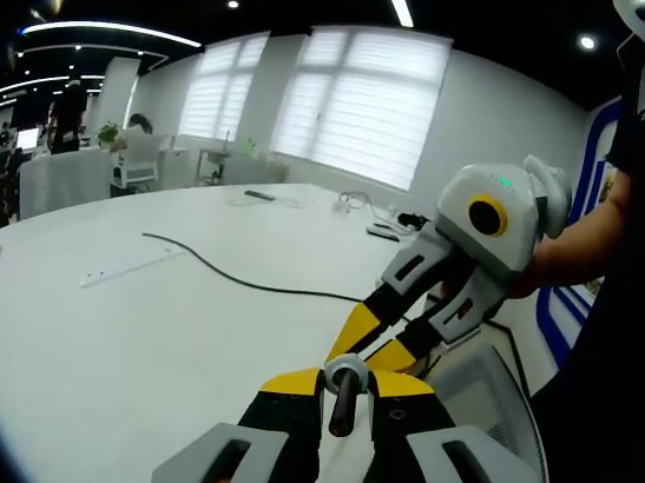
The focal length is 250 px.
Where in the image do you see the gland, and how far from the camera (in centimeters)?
(343, 379), 10.5 centimeters

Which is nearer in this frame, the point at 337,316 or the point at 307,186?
the point at 337,316

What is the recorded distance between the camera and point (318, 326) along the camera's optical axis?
0.462m

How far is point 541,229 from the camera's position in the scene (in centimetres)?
11.6

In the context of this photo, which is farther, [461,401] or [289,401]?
[461,401]

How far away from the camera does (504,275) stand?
0.133 meters

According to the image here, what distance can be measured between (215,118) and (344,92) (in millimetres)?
2193

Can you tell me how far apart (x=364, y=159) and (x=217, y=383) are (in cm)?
253.3

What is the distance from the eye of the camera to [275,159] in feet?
9.767

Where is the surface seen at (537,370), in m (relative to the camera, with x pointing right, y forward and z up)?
(1.706, 1.239, -1.018)

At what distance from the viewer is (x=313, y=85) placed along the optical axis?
2597 millimetres

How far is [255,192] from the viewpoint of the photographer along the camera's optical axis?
137.6 cm

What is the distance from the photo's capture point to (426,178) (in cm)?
220.3

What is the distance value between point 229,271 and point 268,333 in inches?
8.68

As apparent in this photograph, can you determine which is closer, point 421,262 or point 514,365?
point 421,262

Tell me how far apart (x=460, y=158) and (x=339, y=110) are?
1400mm

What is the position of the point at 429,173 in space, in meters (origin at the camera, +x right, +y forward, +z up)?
(1.011, 2.177, 0.665)

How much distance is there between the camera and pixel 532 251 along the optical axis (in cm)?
11.5
